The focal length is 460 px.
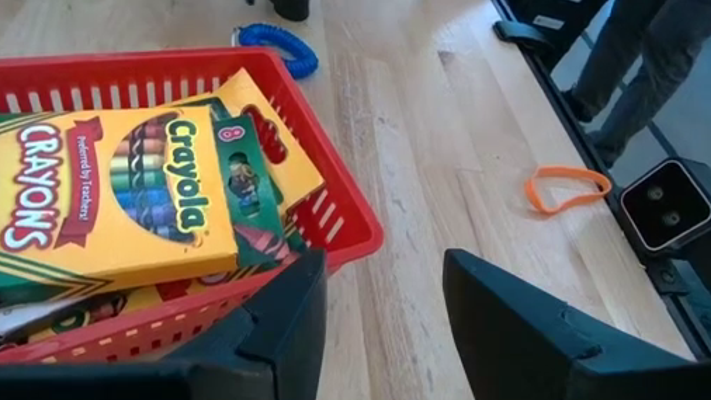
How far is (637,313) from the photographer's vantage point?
25.2 centimetres

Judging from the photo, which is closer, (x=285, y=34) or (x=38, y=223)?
(x=38, y=223)

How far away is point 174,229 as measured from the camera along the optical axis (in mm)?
145

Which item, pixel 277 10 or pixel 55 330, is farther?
pixel 277 10

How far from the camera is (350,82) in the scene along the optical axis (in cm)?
30.5

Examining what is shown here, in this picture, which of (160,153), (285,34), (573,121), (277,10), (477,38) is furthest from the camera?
(477,38)

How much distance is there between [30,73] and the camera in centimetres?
16.0

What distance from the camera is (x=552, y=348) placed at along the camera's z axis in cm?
6.3

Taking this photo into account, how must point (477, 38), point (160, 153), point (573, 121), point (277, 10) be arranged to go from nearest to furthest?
point (160, 153) → point (277, 10) → point (573, 121) → point (477, 38)

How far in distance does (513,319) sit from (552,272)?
19.9 centimetres

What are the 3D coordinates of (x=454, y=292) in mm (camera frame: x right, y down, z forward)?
(21, 20, 99)

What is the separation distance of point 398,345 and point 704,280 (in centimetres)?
18.3

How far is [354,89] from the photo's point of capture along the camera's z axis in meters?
0.301

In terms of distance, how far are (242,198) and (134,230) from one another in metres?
0.040

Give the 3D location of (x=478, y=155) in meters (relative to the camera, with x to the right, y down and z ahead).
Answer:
(0.080, -0.029, 0.297)

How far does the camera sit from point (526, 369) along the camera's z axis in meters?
0.070

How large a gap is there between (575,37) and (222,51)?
61.9 centimetres

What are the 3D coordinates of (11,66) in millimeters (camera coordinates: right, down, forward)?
(-122, -47, 155)

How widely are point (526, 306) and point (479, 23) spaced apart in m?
0.401

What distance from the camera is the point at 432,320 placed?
21.1 centimetres

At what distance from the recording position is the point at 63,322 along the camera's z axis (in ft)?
0.454

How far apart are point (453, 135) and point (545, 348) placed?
249 millimetres

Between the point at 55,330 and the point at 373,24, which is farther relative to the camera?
the point at 373,24
